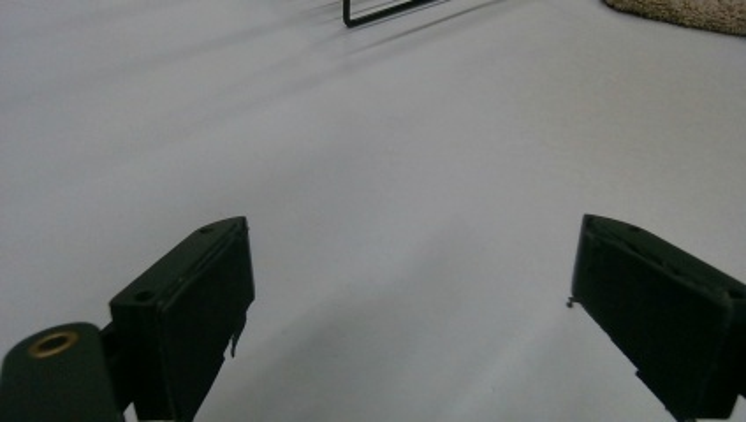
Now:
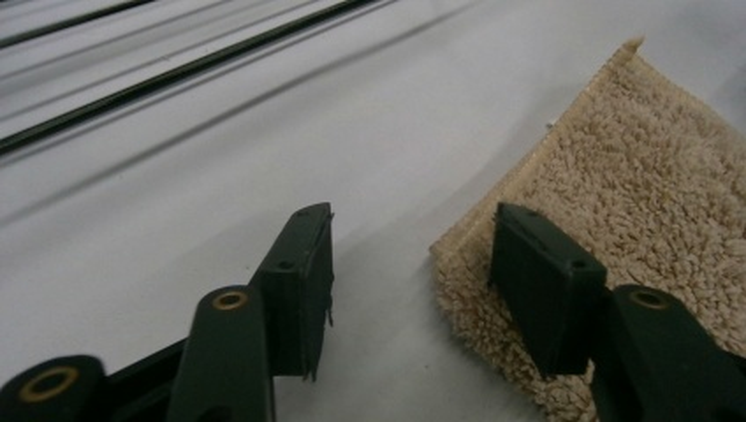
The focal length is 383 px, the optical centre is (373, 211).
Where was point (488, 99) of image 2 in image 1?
[573, 17]
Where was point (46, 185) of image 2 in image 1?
[376, 37]
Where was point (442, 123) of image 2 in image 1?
[553, 25]
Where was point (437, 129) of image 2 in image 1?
[551, 27]
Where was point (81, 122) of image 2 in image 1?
[379, 18]
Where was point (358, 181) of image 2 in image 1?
[520, 42]
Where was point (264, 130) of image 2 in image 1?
[466, 24]
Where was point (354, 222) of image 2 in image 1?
[524, 55]
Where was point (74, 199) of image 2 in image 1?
[392, 42]
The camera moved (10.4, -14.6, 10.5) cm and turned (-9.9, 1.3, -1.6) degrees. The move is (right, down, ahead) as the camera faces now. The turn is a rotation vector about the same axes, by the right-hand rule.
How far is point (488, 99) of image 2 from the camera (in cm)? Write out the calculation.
Same point in image 1: (573, 17)
Lens distortion: small
Without the rotation = (573, 17) rotated by (9.9, -1.3, 1.6) degrees = (590, -65)
Disparity in y = -65 - 99 = -164 px
Pixels from centre = -65 - 211 = -276 px
Depth = (focal length * move down - pixels from centre * move ahead) / disparity = (383 * (-14.6) - (-276) * 10.5) / (-164) = (-5591.8 - (-2898)) / (-164) = -2693.8 / (-164) = 16.4 cm
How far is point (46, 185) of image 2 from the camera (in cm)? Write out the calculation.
Same point in image 1: (376, 37)
Lens distortion: small
Without the rotation = (376, 37) rotated by (9.9, -1.3, 1.6) degrees = (373, -51)
Disparity in x = 373 - 46 = 327 px
Pixels from centre = 373 - 373 = 0 px
Depth = (focal length * move right - pixels from centre * move ahead) / disparity = (383 * 10.4 - 0 * 10.5) / 327 = (3983.2 - 0) / 327 = 3983.2 / 327 = 12.2 cm
